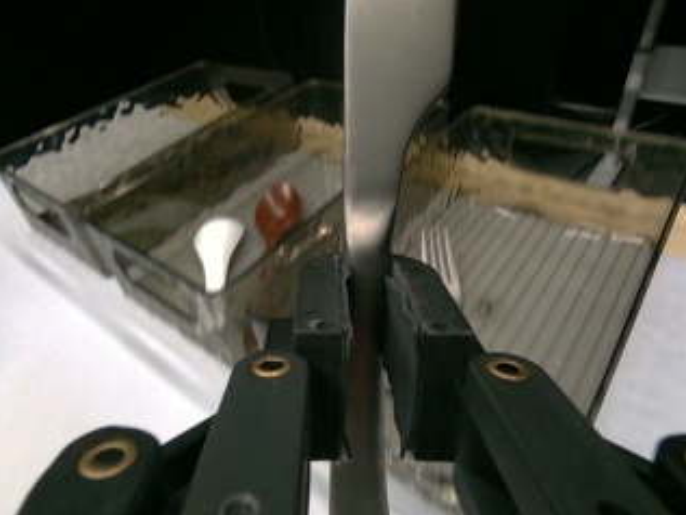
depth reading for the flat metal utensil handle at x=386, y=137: 3 in
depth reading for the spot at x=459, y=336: 3 in
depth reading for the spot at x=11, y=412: 11 in
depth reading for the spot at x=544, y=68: 55 in
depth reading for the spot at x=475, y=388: 3 in
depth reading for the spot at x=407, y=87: 3 in
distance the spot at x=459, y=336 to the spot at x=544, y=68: 60 in
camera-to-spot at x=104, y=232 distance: 12 in
